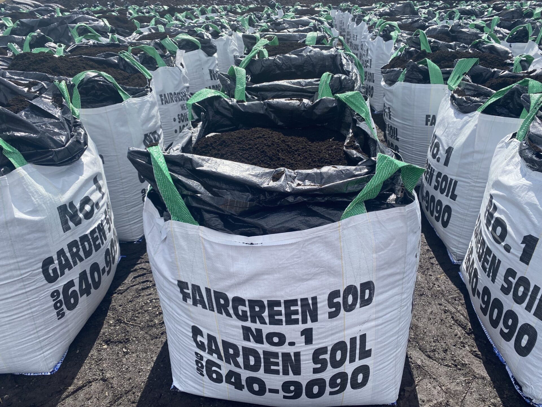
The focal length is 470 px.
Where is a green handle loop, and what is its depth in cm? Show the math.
Position in the image: (379, 181)
Endpoints: (340, 218), (413, 164)
Size in pixels = √((413 − 340)² + (218 − 164)²) = 91 px
Real size ≈ 26.9 cm
Depth = focal length × real size ÷ size in pixels = 470 × 26.9 ÷ 91 = 138.9 cm
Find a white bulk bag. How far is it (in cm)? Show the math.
Position in the image: (116, 146)
Endpoints: (109, 76), (132, 240)
Size in pixels = √((132 − 109)² + (240 − 76)²) = 166 px
Real size ≈ 88.2 cm
Depth = focal length × real size ÷ size in pixels = 470 × 88.2 ÷ 166 = 249.7 cm
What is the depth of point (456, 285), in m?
2.186
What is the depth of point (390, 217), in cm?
144.1
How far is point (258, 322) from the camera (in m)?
1.483
